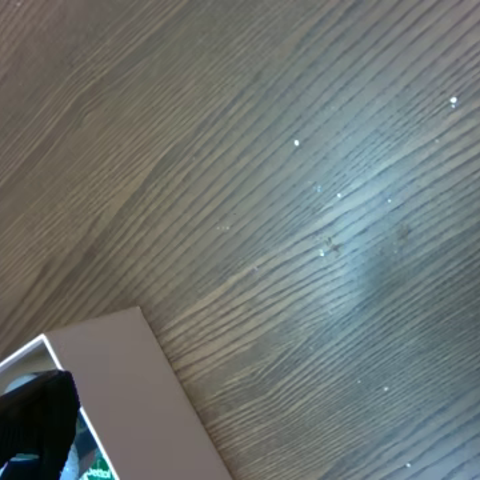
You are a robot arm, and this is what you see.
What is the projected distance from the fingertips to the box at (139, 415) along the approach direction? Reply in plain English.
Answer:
To be level with the box at (139, 415), the gripper must still advance 0.157m.
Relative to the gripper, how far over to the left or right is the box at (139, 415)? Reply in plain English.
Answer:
The lateral offset of the box at (139, 415) from the gripper fingertips is 0.100m to the left.
